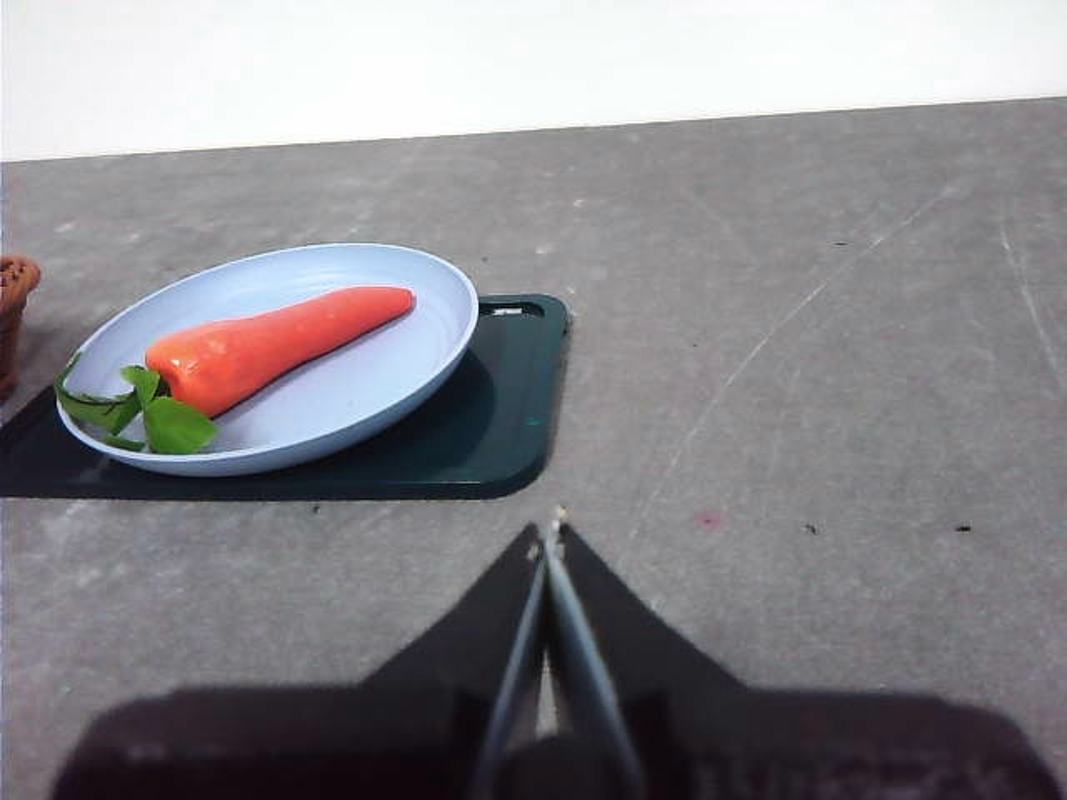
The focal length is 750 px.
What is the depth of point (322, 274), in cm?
44.7
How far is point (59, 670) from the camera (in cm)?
25.8
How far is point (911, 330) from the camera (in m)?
0.379
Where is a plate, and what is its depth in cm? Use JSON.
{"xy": [339, 399], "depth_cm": 36.5}
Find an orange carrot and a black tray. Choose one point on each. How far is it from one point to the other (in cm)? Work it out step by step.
Orange carrot: at (212, 365), depth: about 33.9 cm
Black tray: at (475, 440), depth: about 33.1 cm
Difference in the image plane: about 12.4 cm
Depth difference = 33.9 - 33.1 = 0.8 cm
Distance = sqrt(difference in the image plane^2 + depth difference^2) = sqrt(12.4^2 + 0.8^2) = 12.4 cm
